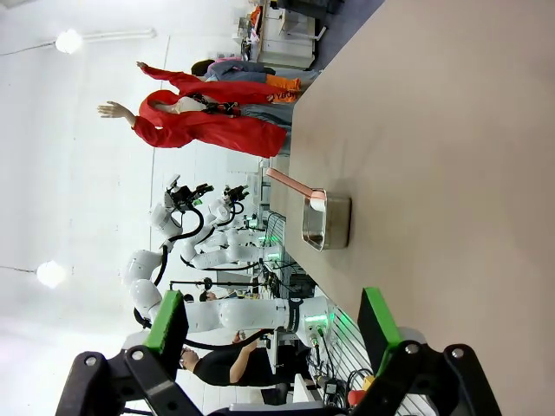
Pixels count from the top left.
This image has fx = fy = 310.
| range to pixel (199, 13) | 421 centimetres |
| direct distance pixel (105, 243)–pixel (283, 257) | 343 centimetres |
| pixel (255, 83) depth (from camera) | 191 centimetres |
